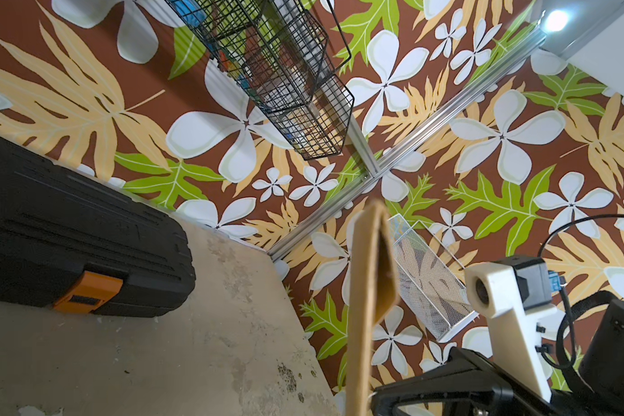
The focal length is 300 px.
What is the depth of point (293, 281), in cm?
88.5
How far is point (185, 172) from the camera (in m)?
0.568
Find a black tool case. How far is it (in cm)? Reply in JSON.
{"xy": [21, 224], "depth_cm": 25.6}
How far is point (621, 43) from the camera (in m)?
0.741
